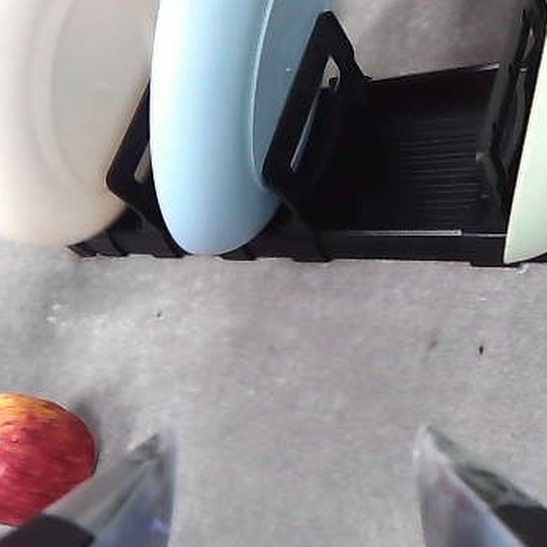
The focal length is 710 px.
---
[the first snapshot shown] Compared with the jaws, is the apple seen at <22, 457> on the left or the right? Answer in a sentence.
With the gripper as reference, the apple seen at <22, 457> sits to the left.
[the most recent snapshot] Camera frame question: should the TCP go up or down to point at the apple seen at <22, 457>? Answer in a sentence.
In my own camera frame, to point at the apple seen at <22, 457> I have to go down.
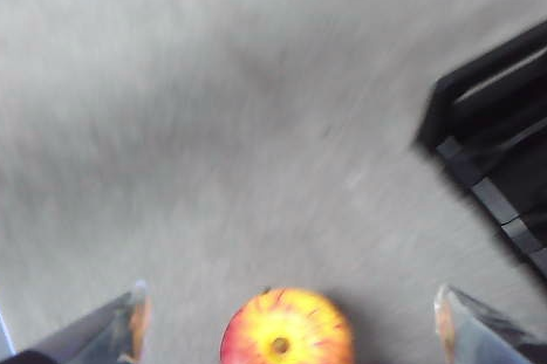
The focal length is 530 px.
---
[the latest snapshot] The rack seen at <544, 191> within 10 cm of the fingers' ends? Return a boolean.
false
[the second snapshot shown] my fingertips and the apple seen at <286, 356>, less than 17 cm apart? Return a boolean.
true
